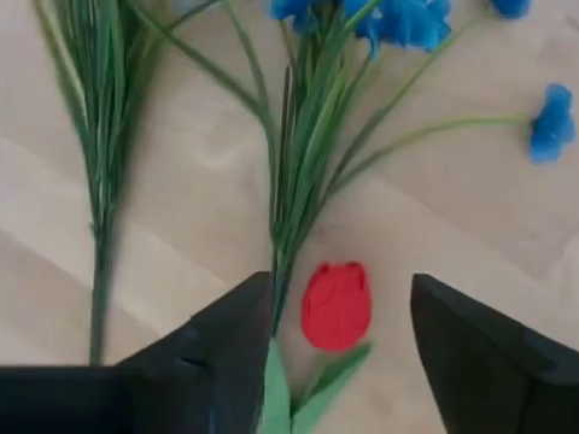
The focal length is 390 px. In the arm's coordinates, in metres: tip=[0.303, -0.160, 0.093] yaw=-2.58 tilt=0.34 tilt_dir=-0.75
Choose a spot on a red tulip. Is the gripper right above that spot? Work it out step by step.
Red tulip: at (335, 305)
Going straight down, the gripper lands at: (343, 248)
Error right in the image ≈ -0.004 m
Error up in the image ≈ -0.025 m
Image right, in the arm's axes = (cos(yaw), sin(yaw)) = (cos(-2.58), sin(-2.58)) = (-0.846, -0.533)
Image up, in the arm's axes = (-sin(yaw), cos(yaw)) = (0.533, -0.846)
Move = error right * image right + error up * image up = -0.004 * (-0.846, -0.533) + (-0.025) * (0.533, -0.846) = (-0.010, 0.023) m
Goal = tip + move = (0.303, -0.160) + (-0.010, 0.023) = (0.293, -0.137) m
Length of the move = sqrt((-0.010)^2 + 0.023^2) = 0.025 m
Lined up (within 0.02 m)? 0.025 >= 0.02, so no
